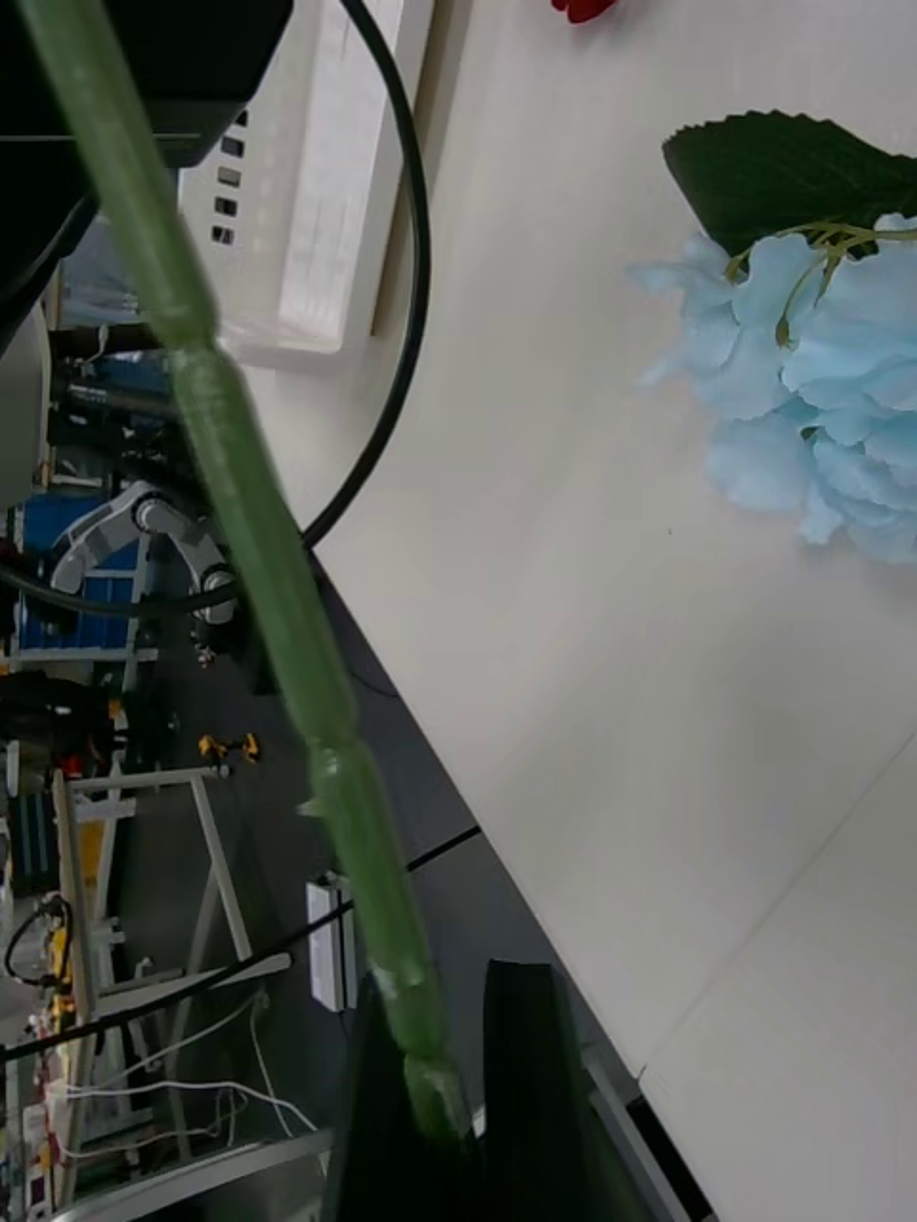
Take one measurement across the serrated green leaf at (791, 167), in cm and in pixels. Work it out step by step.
Actual span ≈ 3.5 cm
Edge pixels: (780, 114), (803, 224)
Span in pixels = √((803 - 780)² + (224 - 114)²) = 112 px
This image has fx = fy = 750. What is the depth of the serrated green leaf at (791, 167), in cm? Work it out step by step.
Distance from the camera = focal length × actual span / span in pixels = 750 × 3.5 / 112 = 23.4 cm
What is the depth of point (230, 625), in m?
2.75
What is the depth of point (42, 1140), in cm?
301.5
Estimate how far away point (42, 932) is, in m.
2.71
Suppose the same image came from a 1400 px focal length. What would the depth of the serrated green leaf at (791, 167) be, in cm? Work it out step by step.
Distance from the camera = focal length × actual span / span in pixels = 1400 × 3.5 / 112 = 43.8 cm
